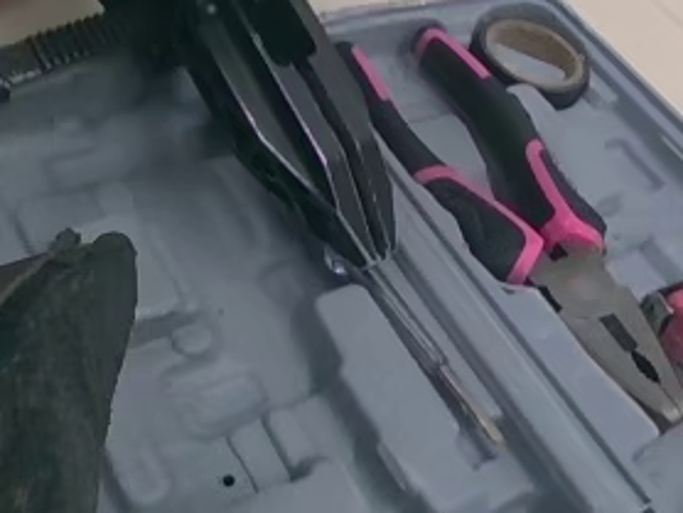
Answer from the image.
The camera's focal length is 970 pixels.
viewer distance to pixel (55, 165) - 254 millimetres
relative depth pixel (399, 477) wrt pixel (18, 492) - 143 millimetres
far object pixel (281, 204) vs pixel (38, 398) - pixel (281, 204)
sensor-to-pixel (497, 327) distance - 245 millimetres
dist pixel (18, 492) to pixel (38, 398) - 7 millimetres
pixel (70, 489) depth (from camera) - 82 millimetres
